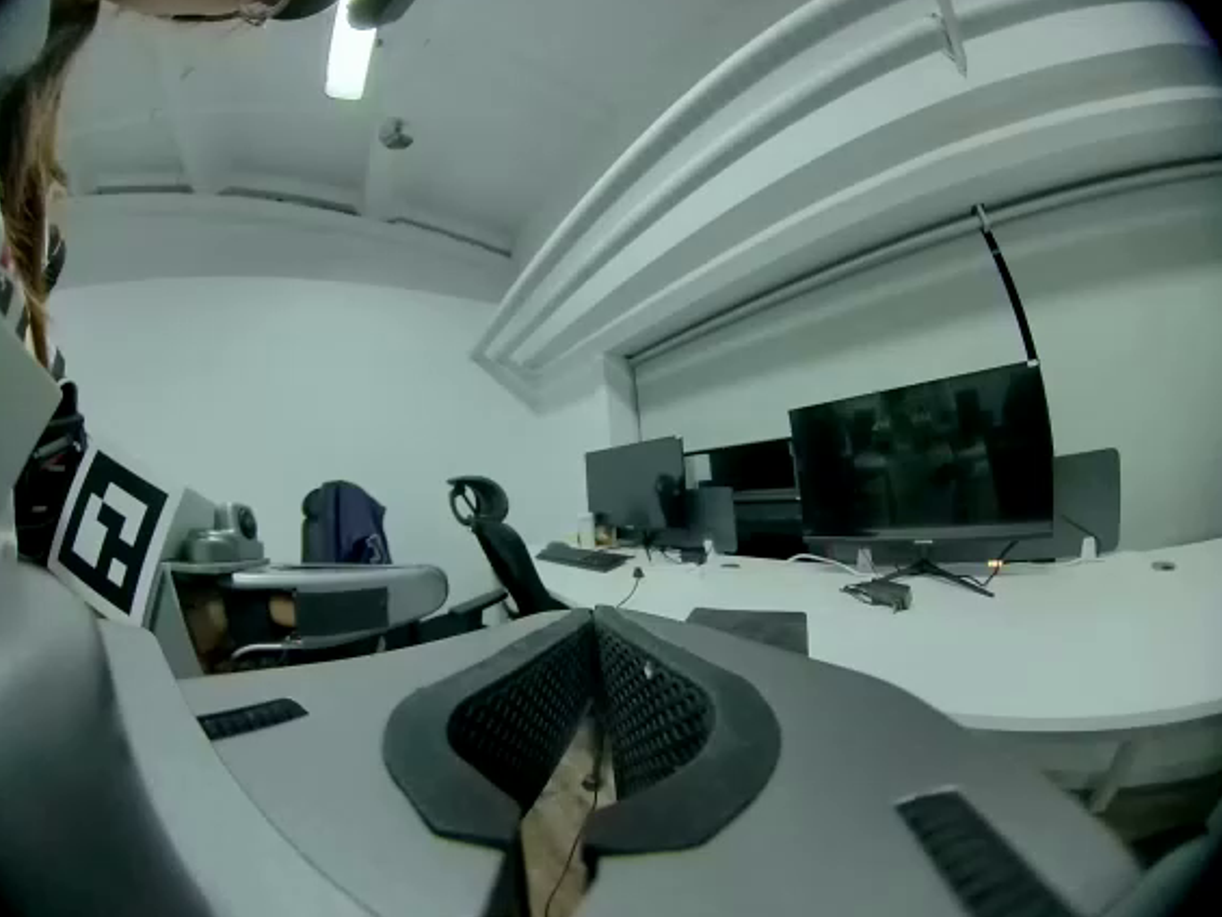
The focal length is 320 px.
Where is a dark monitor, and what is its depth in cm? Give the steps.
Position in the image: (632, 483)
Edges: (633, 444), (638, 528)
Span in pixels = sqrt((638 - 633)**2 + (528 - 444)**2) = 84 px
True span ~ 34.5 cm
Distance from the camera = focal length * true span / span in pixels = 320 * 34.5 / 84 = 131.4 cm
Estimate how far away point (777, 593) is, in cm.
71.5
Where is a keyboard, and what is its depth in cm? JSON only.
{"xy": [565, 556], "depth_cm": 126.2}
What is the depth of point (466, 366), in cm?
205.0
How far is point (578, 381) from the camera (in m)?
1.930
